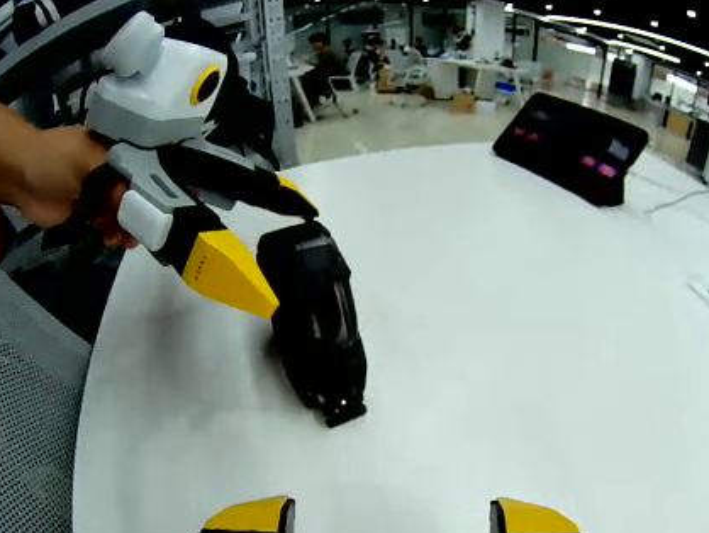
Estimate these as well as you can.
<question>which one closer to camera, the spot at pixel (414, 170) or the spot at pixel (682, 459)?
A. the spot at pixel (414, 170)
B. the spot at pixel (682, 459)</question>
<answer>B</answer>
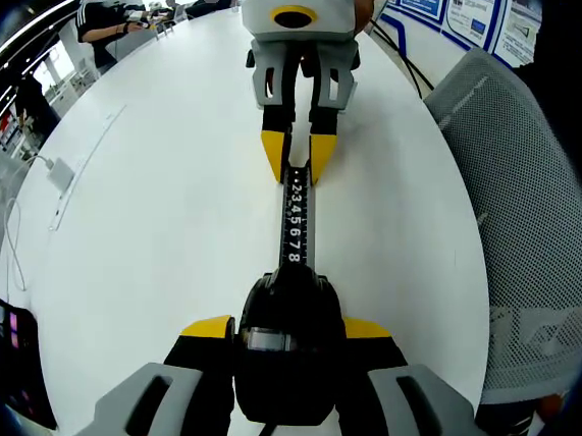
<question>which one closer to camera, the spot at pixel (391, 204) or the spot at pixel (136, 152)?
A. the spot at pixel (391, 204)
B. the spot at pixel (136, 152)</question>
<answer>A</answer>
